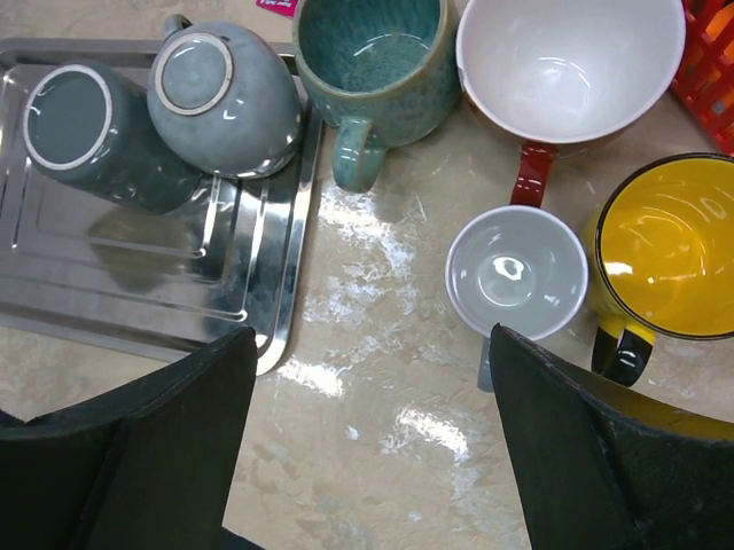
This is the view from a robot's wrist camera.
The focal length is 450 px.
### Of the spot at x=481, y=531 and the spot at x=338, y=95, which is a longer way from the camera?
The more distant is the spot at x=481, y=531.

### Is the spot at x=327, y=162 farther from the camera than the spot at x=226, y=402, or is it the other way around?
The spot at x=327, y=162, by depth.

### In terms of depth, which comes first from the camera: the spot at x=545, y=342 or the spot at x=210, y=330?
That would be the spot at x=545, y=342.

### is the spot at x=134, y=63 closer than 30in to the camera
Yes

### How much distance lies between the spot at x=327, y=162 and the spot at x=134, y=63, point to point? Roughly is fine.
Roughly 8in in a straight line.

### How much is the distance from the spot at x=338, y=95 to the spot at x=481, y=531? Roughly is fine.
I'd say 12in.

